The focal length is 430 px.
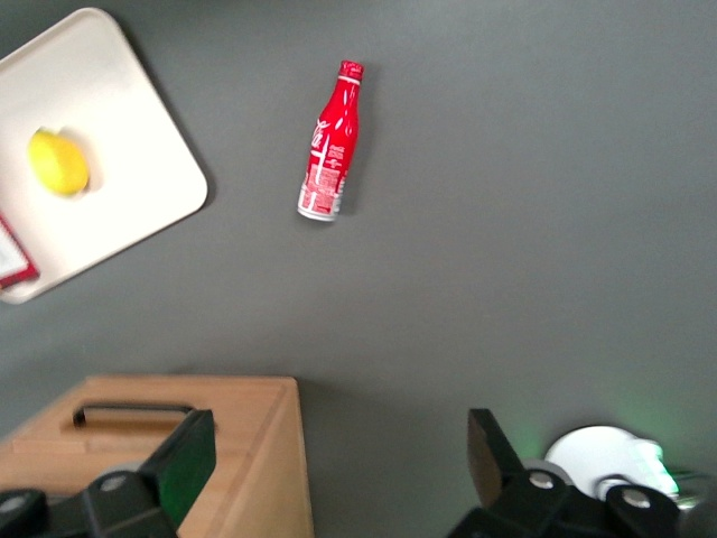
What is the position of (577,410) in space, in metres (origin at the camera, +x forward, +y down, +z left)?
(0.646, 0.213, -0.322)

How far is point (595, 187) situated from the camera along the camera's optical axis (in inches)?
21.71

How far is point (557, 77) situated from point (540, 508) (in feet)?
1.810

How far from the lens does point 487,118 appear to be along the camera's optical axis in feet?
1.754

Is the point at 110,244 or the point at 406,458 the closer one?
the point at 110,244

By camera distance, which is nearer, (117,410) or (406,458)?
(117,410)

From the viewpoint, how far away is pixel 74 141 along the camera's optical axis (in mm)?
568

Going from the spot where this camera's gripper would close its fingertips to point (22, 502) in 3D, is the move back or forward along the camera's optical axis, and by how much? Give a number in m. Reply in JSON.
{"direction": "back", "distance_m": 0.065}

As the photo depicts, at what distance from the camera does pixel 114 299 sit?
24.97 inches

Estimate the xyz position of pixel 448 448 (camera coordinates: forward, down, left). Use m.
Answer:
(0.677, 0.282, -0.134)

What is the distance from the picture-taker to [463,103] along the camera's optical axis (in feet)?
1.743

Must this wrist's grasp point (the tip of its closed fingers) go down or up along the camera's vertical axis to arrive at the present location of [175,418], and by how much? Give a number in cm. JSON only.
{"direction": "down", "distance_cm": 14.1}

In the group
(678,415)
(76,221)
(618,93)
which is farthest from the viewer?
(678,415)

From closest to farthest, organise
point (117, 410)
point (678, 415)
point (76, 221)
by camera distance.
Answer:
point (117, 410) < point (76, 221) < point (678, 415)

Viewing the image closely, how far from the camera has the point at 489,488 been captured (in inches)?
4.47

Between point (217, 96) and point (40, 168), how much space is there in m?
0.234

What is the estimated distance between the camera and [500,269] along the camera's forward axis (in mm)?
589

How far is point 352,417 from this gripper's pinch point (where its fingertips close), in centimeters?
54.5

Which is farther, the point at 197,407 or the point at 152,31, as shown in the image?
the point at 197,407

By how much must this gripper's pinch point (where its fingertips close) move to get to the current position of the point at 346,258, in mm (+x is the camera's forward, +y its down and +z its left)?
(442, -69, 13)

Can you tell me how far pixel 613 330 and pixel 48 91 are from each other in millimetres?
824

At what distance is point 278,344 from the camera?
25.24 inches

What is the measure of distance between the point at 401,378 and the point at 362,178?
0.979 feet

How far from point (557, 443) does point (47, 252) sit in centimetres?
80.8

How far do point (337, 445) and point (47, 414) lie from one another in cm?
41.3

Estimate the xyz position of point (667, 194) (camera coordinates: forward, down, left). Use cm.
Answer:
(54.9, -9.7, -39.0)

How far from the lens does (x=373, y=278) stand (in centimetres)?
60.3
